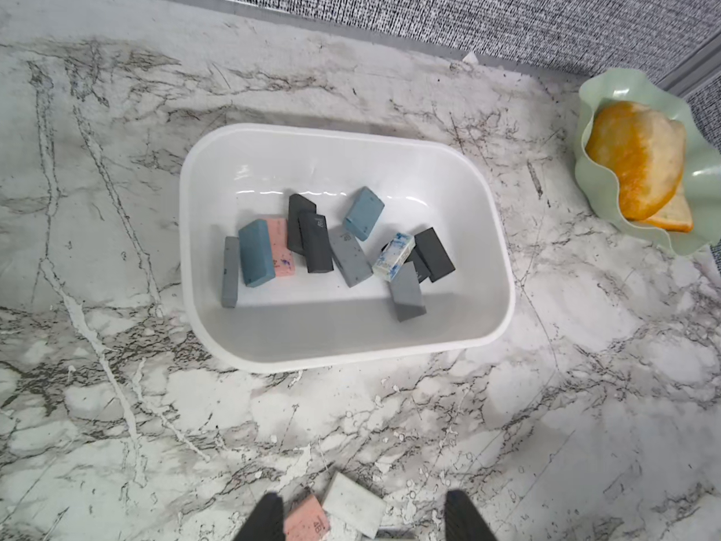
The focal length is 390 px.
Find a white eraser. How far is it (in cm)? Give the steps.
Position in the image: (351, 503)
Edges: (328, 490), (381, 519)
Size in the image = √((381 − 328)² + (519 − 490)²) = 60 px
True size ≈ 4.4 cm
Distance from the camera = focal length × true size ÷ size in the image = 390 × 4.4 ÷ 60 = 28.6 cm
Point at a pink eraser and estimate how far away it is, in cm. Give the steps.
Position in the image: (278, 225)
Edges: (276, 218), (286, 275)
Size in the image = √((286 − 276)² + (275 − 218)²) = 58 px
True size ≈ 4.4 cm
Distance from the camera = focal length × true size ÷ size in the image = 390 × 4.4 ÷ 58 = 29.6 cm
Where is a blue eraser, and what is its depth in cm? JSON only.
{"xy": [366, 208], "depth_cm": 33.5}
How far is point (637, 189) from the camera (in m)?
0.41
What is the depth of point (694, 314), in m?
0.47
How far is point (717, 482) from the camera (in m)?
0.41
